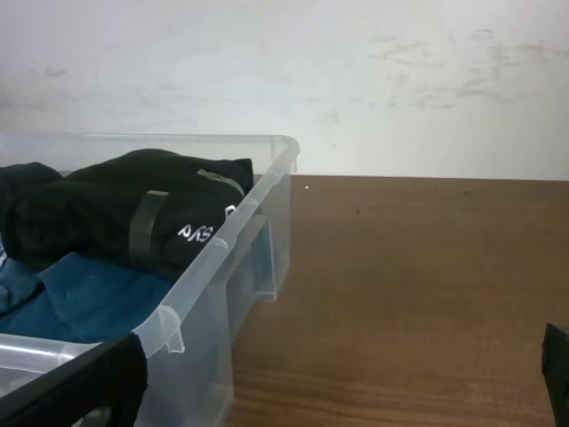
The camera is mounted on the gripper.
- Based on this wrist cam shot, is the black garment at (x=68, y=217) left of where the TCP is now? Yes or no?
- Yes
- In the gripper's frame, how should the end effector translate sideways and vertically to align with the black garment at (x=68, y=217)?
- Left 6.2 inches and down 1.1 inches
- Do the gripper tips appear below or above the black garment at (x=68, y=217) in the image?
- Below
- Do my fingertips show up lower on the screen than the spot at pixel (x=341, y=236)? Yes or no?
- Yes
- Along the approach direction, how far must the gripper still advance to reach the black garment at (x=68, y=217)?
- 5.4 inches
